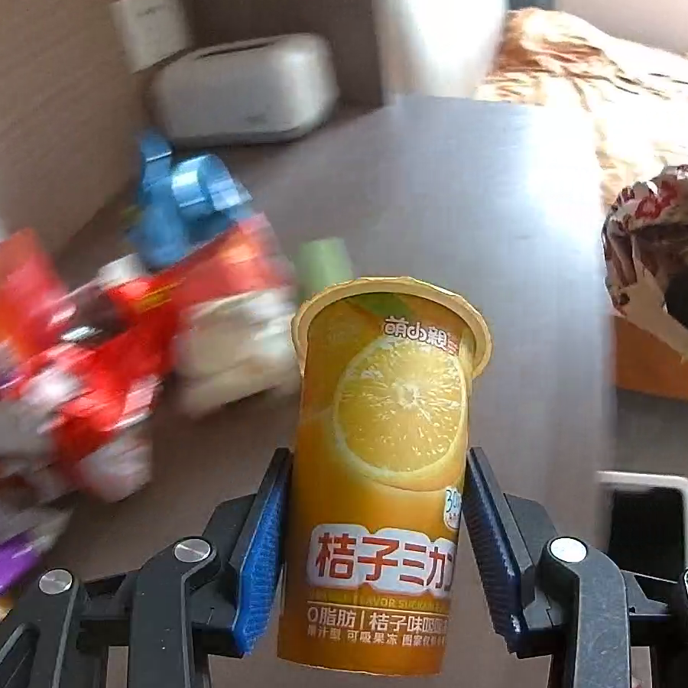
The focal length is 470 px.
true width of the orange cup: 3.9 cm
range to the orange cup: 9.4 cm
